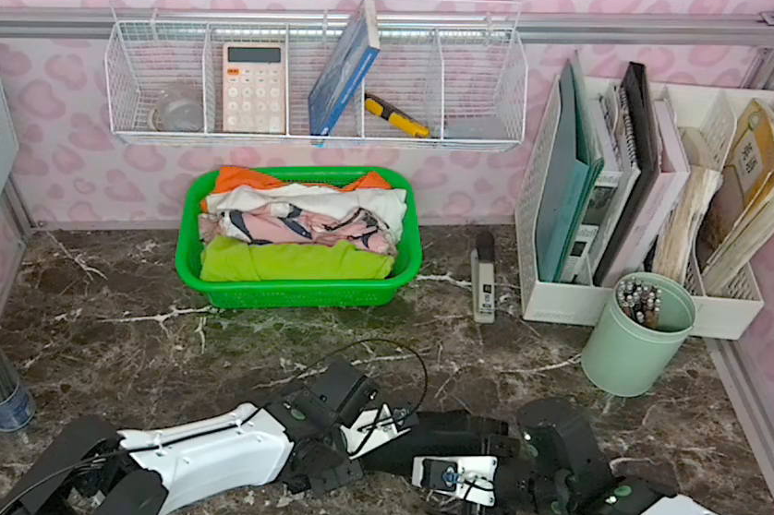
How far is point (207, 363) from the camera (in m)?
1.055
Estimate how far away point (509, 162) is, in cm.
118.4
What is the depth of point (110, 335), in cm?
108.6
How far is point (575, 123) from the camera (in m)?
0.921
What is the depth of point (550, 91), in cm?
106.2
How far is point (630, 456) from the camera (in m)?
0.949
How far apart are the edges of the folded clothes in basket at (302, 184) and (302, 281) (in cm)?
16.9
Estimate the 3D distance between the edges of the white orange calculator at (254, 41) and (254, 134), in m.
0.129
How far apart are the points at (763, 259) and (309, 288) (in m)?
0.687
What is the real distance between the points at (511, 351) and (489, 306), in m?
0.076
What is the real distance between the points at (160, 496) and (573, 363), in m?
0.754
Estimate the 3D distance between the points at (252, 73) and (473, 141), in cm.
32.7
